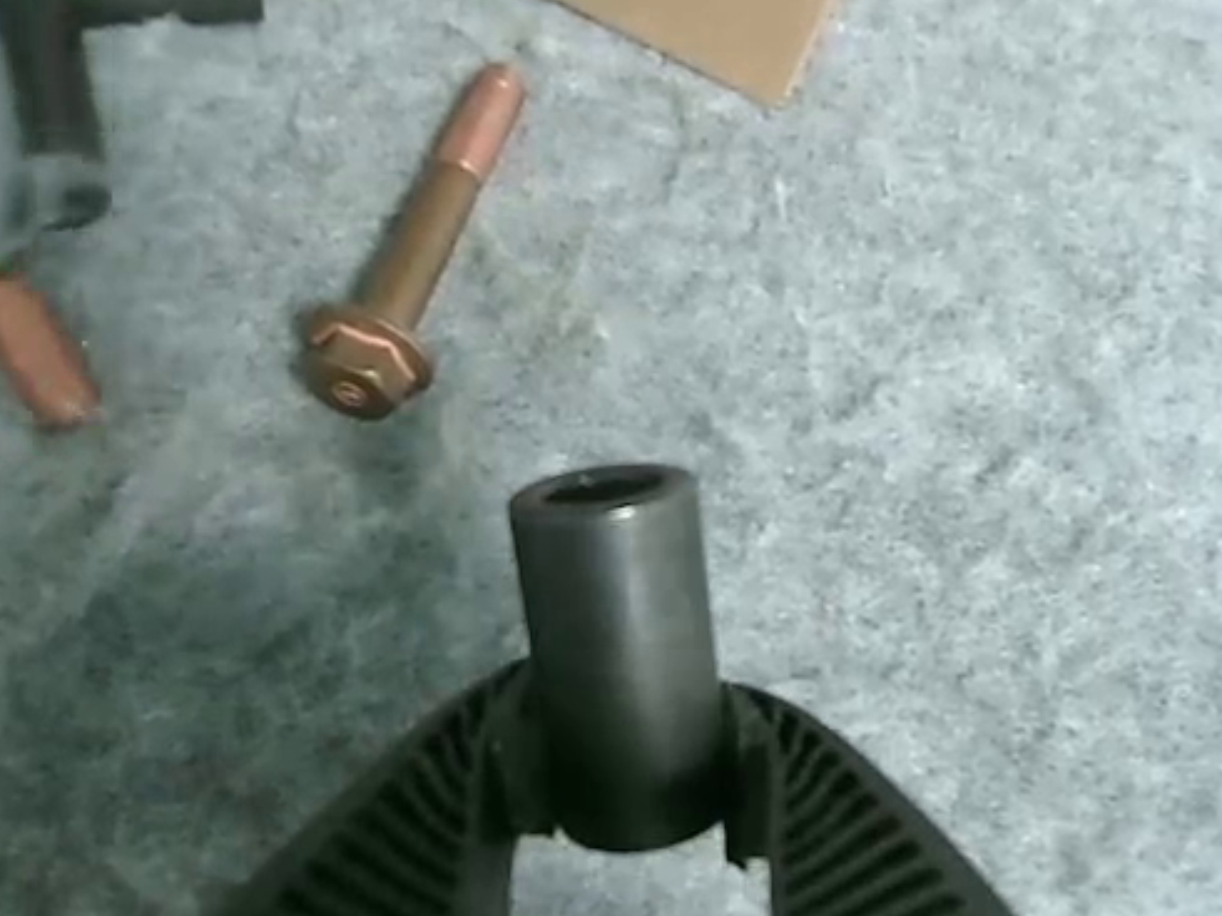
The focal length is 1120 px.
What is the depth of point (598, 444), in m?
0.18
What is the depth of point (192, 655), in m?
0.16
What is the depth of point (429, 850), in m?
0.10
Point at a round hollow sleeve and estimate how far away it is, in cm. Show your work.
Position in the image: (613, 616)
Opposite edges: (599, 466), (647, 849)
Span in the image = sqrt((647 - 599)^2 + (849 - 466)^2) = 386 px
True span: about 4.0 cm
Depth = focal length * true span / span in the image = 1120 * 4.0 / 386 = 11.6 cm
